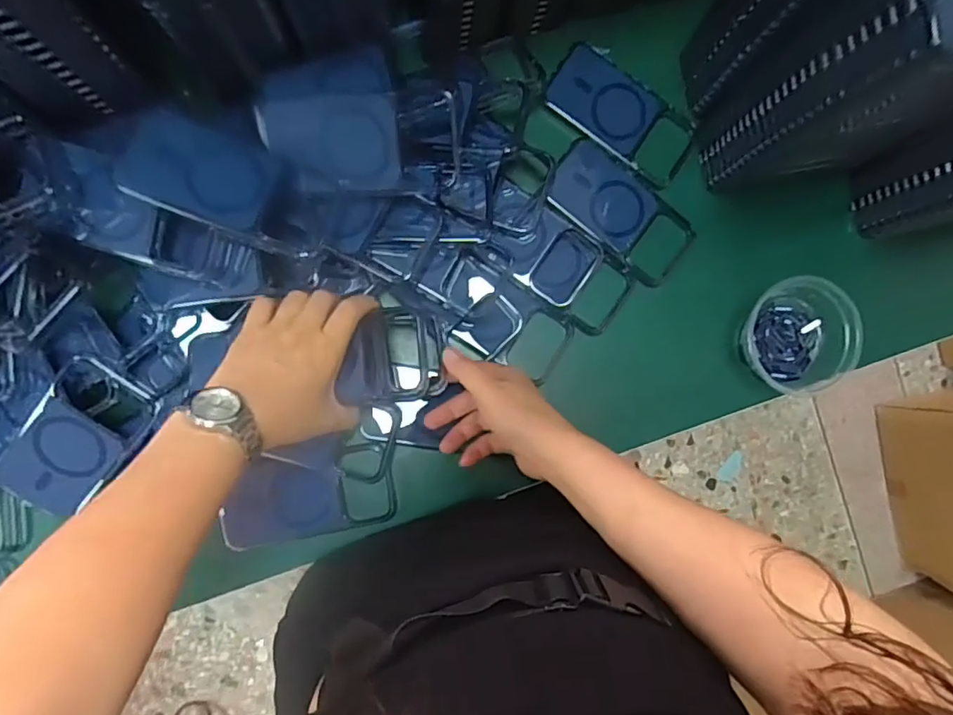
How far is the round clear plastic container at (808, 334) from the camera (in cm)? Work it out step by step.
Endpoints: (739, 334), (862, 334)
True span ≈ 12.0 cm
Span in pixels = 862 - 739 = 123 px
Focal length ≈ 560 px
Depth = focal length · true span / span in pixels = 560 · 12.0 / 123 = 54.6 cm
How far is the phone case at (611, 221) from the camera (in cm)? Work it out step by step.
Endpoints: (560, 159), (677, 261)
True span ≈ 15.1 cm
Span in pixels = √((677 - 560)² + (261 - 159)²) = 155 px
Depth = focal length · true span / span in pixels = 560 · 15.1 / 155 = 54.6 cm
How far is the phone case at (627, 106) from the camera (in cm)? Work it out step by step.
Endpoints: (557, 66), (684, 162)
True span ≈ 15.5 cm
Span in pixels = √((684 - 557)² + (162 - 66)²) = 159 px
Depth = focal length · true span / span in pixels = 560 · 15.5 / 159 = 54.6 cm
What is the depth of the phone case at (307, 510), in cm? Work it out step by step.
Endpoints: (218, 518), (395, 485)
True span ≈ 16.4 cm
Span in pixels = √((395 - 218)² + (518 - 485)²) = 180 px
Depth = focal length · true span / span in pixels = 560 · 16.4 / 180 = 51.0 cm
